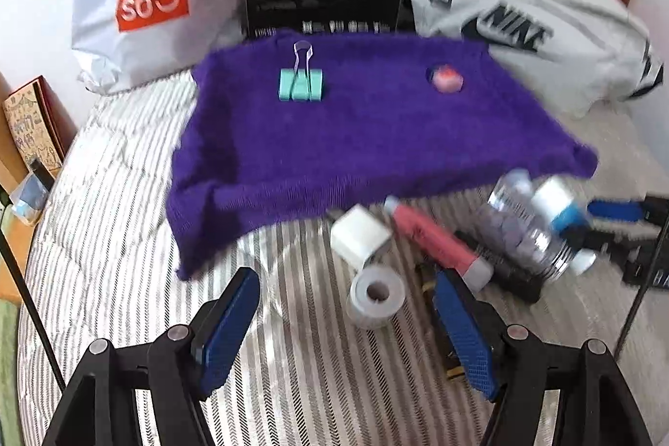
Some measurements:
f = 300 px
- From what you can see on screen, is the teal binder clip up or down from the purple towel at (x=255, y=158)?
- up
- How does the white charger cube at (x=358, y=235) compare with the teal binder clip in distance from the camera? Answer farther or closer.
- closer
- Is the white charger cube at (x=358, y=235) narrow enough for the fingers, given they open to 5 centimeters? Return a boolean.
- true
- Someone wants to drag the white charger cube at (x=358, y=235) to the purple towel at (x=255, y=158). Do they drag it right or left in the picture?
- left
- Direction in the image for moving the teal binder clip to the white charger cube at (x=358, y=235)? Answer up or down.
- down
